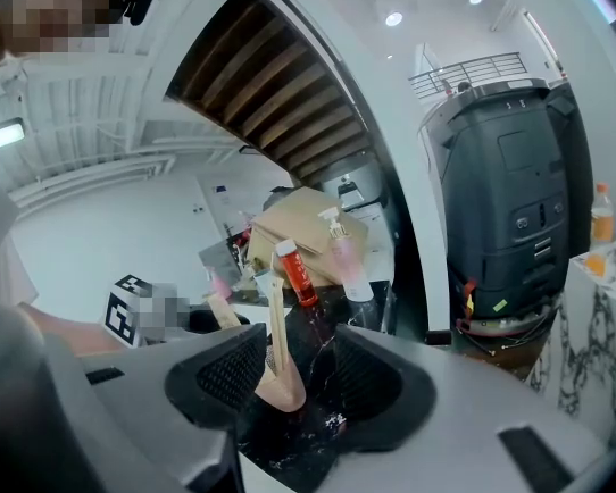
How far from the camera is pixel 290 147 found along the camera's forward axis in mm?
2119

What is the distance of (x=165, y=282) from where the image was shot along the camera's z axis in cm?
202.6

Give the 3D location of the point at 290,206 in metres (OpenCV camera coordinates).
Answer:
(-0.075, -0.172, 0.717)

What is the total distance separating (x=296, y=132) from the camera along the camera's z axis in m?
1.98

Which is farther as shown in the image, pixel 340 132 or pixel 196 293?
pixel 196 293

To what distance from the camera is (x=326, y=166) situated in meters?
2.54

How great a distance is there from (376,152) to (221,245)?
2.32m

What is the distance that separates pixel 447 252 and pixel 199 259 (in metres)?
3.07

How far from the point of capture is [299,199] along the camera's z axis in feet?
2.66

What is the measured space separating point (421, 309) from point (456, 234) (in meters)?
0.50

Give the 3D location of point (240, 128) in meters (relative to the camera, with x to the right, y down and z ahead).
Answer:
(-0.838, -1.466, 1.783)

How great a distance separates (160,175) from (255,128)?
1767mm

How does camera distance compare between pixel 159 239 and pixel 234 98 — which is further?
pixel 159 239

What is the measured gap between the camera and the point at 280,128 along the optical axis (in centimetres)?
181.7

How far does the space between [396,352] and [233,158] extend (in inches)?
161.25

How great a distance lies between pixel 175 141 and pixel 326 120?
2.00m

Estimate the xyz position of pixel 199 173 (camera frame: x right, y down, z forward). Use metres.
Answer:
(-1.971, -1.323, 2.636)

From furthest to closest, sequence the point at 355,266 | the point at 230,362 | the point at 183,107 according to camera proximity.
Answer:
the point at 183,107
the point at 355,266
the point at 230,362

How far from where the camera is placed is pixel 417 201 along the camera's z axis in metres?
0.54

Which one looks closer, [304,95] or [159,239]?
[304,95]

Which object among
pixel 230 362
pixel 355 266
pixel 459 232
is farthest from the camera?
pixel 459 232

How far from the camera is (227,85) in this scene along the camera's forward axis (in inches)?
46.57

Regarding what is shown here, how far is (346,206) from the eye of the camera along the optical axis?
1.49m
